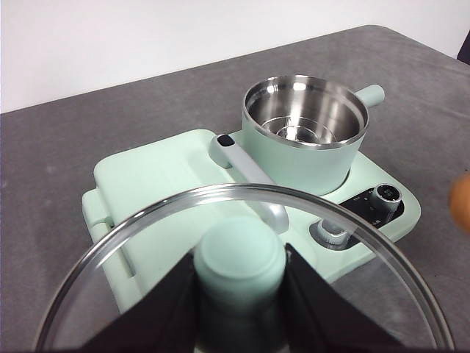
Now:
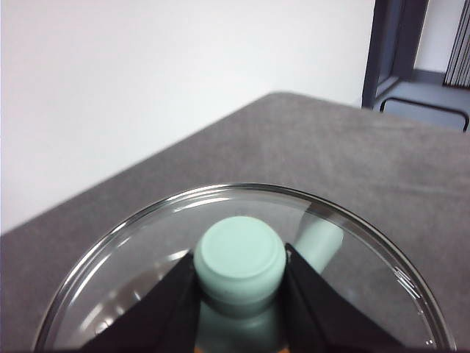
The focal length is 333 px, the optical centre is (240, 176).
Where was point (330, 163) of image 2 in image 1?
[396, 83]
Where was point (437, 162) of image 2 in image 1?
out of view
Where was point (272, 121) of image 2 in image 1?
[363, 46]
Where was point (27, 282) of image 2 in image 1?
[187, 98]
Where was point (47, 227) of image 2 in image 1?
[196, 75]
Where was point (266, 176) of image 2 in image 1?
[345, 80]
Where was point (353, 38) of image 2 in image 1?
out of view
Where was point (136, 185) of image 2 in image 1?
[253, 65]
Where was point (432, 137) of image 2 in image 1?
out of view
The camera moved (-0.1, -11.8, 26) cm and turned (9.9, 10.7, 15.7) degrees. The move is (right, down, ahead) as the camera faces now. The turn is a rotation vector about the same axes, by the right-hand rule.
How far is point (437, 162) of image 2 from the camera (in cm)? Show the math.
Match in image 1: out of view, so can't triangulate
Estimated depth ~ 56.4 cm
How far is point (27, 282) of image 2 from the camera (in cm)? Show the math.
Match in image 1: (187, 98)
Lens distortion: small
With the camera's turn undone = (187, 98) rotated by (-9.9, -10.7, -15.7) degrees = (111, 180)
Parallax in y = 180 - 282 = -102 px
Pixels from centre = 180 - 176 = 4 px
Depth = (focal length * move down - pixels from centre * move ahead) / parallax = (333 * (-11.8) - 4 * 26) / (-102) = (-3929.4 - 104) / (-102) = -4033.4 / (-102) = 39.5 cm
